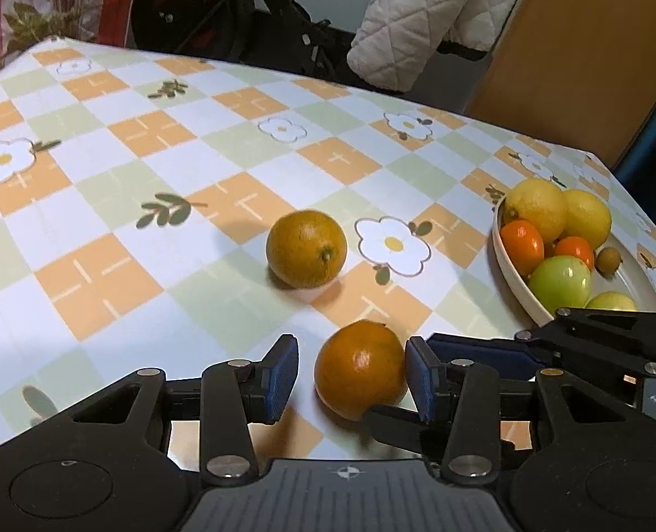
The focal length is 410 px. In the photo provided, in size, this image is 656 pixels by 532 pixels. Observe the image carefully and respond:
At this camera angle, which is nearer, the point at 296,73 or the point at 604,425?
the point at 604,425

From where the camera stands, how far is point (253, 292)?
0.729 ft

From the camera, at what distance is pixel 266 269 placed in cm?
23.6

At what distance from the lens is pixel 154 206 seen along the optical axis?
242mm

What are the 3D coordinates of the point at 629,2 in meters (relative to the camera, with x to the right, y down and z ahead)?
(0.493, -0.432, 0.433)

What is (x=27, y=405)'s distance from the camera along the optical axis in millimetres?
140

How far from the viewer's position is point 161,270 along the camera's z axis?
213 millimetres

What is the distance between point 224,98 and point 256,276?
0.215 meters

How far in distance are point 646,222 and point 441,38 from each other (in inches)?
21.26

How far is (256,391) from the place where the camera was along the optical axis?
0.103 meters

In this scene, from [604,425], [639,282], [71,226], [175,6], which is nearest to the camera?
[604,425]

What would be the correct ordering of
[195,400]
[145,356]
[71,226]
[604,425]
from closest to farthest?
1. [604,425]
2. [195,400]
3. [145,356]
4. [71,226]

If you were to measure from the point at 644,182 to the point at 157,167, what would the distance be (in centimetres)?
77.6

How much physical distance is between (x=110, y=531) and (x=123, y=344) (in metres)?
0.153

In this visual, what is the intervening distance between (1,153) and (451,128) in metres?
0.464

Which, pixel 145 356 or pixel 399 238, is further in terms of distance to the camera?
pixel 399 238

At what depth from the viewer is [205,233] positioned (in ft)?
0.786

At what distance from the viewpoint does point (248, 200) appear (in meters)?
0.269

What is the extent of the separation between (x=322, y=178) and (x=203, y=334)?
16.3 centimetres

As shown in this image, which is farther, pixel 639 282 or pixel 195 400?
pixel 639 282

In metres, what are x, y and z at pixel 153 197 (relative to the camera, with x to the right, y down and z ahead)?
(-0.113, -0.043, 0.247)

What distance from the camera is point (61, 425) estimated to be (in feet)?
0.212

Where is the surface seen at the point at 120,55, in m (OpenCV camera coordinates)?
(-0.235, -0.230, 0.373)
